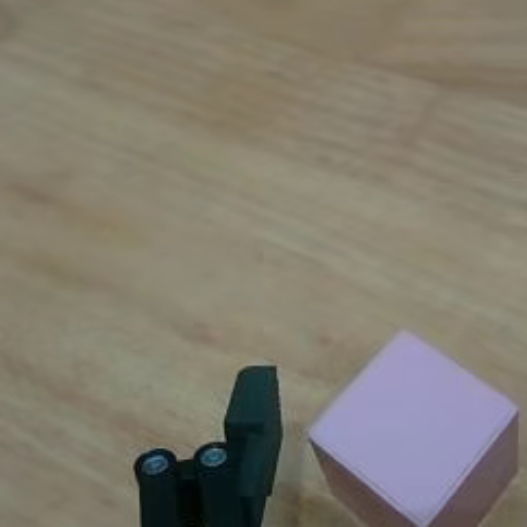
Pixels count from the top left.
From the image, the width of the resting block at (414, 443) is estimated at 4 centimeters.
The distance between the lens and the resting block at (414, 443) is 16 centimeters.
